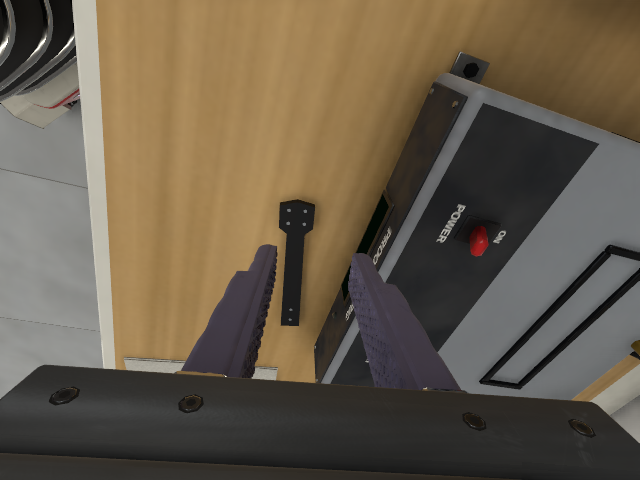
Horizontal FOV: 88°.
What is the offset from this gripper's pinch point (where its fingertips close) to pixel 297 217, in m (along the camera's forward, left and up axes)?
(0.077, 0.015, 0.036)

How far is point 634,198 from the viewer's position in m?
0.217

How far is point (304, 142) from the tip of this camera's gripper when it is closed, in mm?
103

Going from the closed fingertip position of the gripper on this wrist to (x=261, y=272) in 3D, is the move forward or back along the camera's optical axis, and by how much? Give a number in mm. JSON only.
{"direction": "back", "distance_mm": 49}

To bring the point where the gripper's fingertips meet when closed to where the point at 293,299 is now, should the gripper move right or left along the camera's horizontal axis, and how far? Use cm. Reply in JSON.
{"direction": "left", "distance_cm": 2.3}

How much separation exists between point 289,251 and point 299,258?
0.040 ft

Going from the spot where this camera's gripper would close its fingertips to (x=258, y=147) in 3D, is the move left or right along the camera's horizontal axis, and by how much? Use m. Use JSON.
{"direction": "left", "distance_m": 0.043}

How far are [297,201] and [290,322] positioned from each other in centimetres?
14.7

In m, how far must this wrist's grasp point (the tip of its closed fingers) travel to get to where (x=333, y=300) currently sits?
0.152

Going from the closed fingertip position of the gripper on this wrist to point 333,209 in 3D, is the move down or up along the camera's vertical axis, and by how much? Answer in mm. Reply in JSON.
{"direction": "up", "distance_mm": 44}

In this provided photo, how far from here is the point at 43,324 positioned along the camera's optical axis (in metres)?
1.448

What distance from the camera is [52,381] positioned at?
2.64 inches

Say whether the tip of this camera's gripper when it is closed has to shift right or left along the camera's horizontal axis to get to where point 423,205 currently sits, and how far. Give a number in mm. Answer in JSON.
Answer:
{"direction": "right", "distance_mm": 70}

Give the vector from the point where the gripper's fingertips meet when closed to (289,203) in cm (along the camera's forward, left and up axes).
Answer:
(7.0, 2.2, 4.8)

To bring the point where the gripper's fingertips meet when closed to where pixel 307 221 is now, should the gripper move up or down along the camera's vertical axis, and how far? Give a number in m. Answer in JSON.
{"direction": "up", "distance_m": 0.033}

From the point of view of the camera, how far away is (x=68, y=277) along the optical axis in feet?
4.301

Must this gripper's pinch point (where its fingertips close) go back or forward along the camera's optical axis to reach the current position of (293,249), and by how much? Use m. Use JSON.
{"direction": "forward", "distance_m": 0.096}

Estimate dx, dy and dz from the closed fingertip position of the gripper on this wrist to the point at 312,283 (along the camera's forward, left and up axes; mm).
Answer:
(128, 4, -27)

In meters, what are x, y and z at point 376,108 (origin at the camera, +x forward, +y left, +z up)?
(0.243, -0.042, 0.097)
